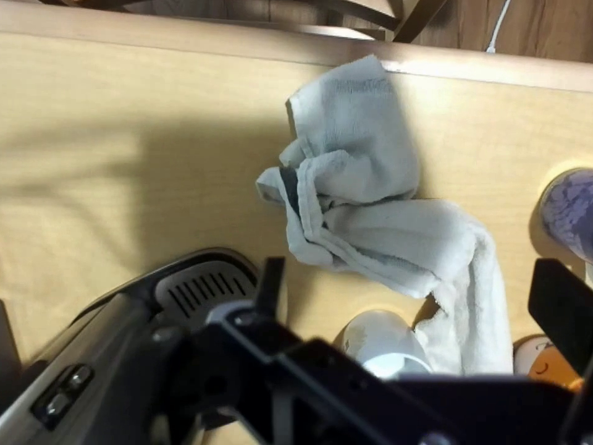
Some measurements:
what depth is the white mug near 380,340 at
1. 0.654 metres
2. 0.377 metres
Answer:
2.
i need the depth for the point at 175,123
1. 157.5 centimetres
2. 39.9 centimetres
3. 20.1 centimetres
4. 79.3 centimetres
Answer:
2.
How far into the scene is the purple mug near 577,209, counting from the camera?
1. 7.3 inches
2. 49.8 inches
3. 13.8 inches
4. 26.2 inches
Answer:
3.
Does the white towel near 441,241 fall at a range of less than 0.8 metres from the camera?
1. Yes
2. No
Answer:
1.
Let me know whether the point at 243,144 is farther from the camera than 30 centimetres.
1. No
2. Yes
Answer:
2.
